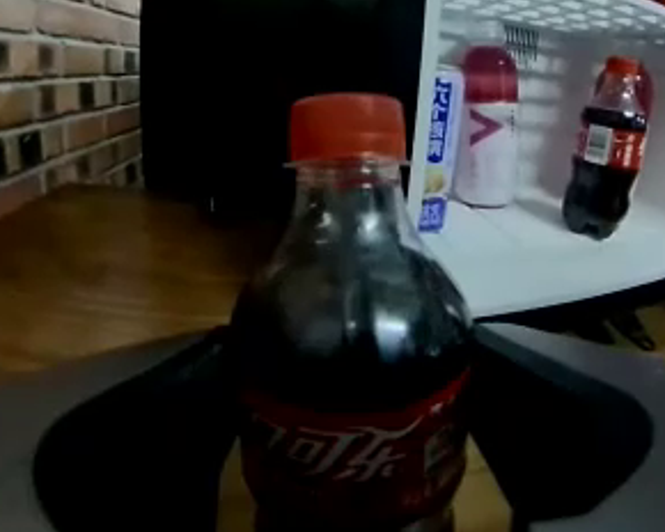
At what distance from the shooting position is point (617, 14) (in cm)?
18.3

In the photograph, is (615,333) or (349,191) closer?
(349,191)

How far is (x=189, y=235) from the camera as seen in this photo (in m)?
0.367

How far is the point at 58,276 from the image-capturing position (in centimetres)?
27.2

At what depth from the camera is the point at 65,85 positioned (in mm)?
392

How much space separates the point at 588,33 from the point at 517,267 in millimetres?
279

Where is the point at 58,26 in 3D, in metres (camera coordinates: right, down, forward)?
(-0.400, -0.307, 0.332)

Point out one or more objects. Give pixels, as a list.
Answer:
- small clear plastic cola bottle [349, 363]

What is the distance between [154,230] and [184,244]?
0.166 ft

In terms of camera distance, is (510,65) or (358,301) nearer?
(358,301)

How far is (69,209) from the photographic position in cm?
38.0

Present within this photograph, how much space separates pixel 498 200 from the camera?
31.7 centimetres

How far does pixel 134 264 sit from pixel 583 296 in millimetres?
365

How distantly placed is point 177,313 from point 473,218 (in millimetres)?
263

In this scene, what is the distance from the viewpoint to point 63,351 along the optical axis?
21.0 cm

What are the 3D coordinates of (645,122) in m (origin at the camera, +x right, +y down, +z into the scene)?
(0.262, -0.099, 0.209)

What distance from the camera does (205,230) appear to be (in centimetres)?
38.1
